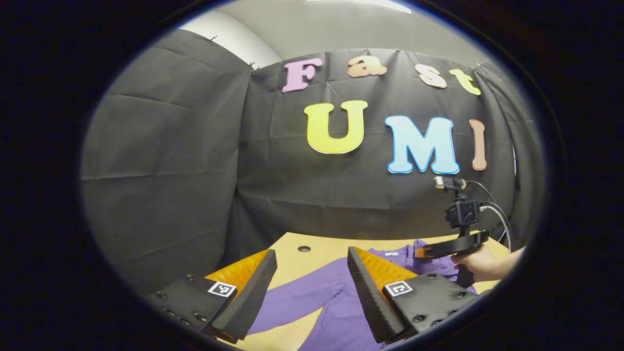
closer to camera: pixel (243, 69) or pixel (367, 150)?
1) pixel (243, 69)
2) pixel (367, 150)
Answer: 2) pixel (367, 150)
Work out how far pixel (243, 69) is from pixel (367, 150).
1) 1.338 m
2) 2.423 m
Answer: 1) 1.338 m
Compare pixel (237, 135) with pixel (359, 166): which one is closer to the camera?
1) pixel (237, 135)
2) pixel (359, 166)
Answer: 2) pixel (359, 166)
Pixel (247, 199) to pixel (384, 207), how far?
1) 1.678 m
2) 0.829 m
3) 1.179 m
Answer: 2) 0.829 m
Distance to pixel (247, 199) exceeds distance to pixel (406, 188) by how much?
1) 0.475 m
2) 0.318 m
Answer: 2) 0.318 m
How distant is pixel (237, 135) from pixel (359, 166)?
1) 2.348 m
2) 0.879 m
3) 3.839 m
4) 1.437 m
Answer: 2) 0.879 m
